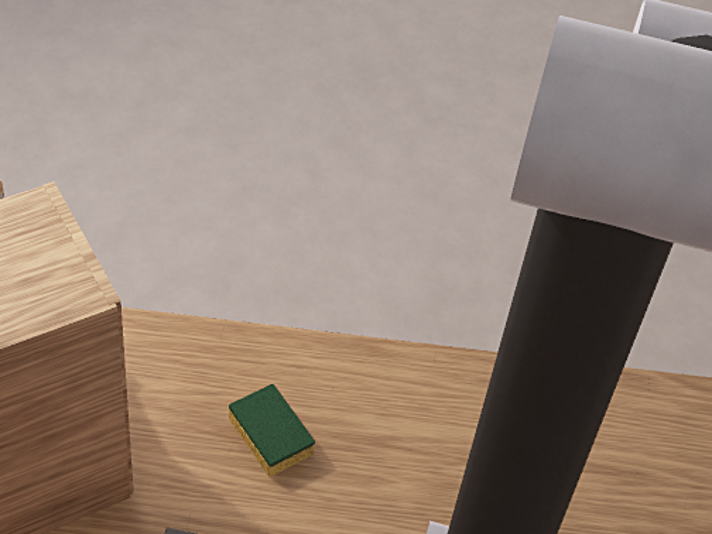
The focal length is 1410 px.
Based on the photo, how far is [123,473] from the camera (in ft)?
4.548

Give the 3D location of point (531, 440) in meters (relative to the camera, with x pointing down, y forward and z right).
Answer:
(0.120, 0.981, 0.122)

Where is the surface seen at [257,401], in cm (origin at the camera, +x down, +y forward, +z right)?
(14.2, 148.3, -10.3)

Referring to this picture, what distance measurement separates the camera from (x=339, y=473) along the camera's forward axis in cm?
146.7

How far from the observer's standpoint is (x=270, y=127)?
2945mm

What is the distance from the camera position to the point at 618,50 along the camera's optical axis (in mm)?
772

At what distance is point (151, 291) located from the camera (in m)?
2.643

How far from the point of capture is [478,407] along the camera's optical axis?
60.44 inches

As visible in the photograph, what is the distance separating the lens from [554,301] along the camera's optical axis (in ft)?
2.872

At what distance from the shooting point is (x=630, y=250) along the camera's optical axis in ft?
2.702

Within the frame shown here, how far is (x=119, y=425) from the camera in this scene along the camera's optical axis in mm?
1319
